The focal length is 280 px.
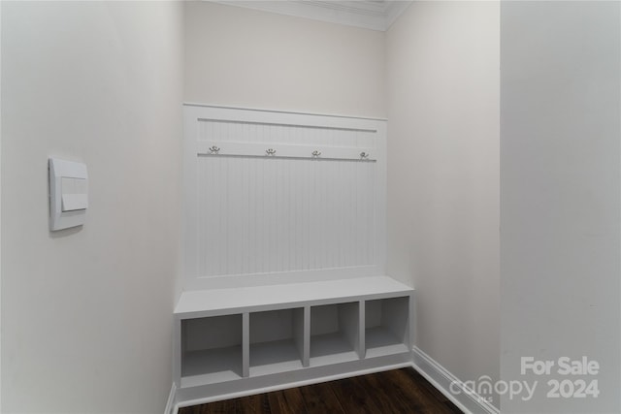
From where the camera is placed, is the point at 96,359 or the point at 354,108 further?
the point at 354,108

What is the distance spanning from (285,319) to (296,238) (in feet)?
2.04

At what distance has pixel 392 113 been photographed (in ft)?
7.34

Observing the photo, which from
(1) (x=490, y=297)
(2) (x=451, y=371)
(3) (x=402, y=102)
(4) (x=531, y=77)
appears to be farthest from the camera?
(3) (x=402, y=102)

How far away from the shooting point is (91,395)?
0.60 meters

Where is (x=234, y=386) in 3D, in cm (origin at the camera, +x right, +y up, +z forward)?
(-45, -107, 165)

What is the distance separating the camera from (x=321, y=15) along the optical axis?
2.17 meters

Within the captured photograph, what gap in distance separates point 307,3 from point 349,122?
95cm

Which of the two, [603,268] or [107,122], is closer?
[603,268]

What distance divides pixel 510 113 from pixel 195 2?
222 cm

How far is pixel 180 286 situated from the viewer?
1837 millimetres

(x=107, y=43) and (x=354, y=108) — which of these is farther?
(x=354, y=108)

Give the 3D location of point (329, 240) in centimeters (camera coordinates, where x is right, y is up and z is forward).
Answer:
(15, -27, 220)

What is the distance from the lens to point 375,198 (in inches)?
90.2

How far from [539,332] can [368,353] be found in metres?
1.64

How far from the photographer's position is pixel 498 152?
1336 mm

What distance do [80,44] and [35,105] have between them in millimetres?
207

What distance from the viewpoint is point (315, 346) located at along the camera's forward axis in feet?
6.61

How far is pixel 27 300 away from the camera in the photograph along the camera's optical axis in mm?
405

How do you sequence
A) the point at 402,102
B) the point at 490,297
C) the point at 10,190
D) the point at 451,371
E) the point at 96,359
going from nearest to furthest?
the point at 10,190, the point at 96,359, the point at 490,297, the point at 451,371, the point at 402,102

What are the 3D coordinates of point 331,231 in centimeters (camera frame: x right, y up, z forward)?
(17, -19, 221)

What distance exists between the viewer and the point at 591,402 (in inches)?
16.7

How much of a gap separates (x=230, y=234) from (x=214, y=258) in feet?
0.65
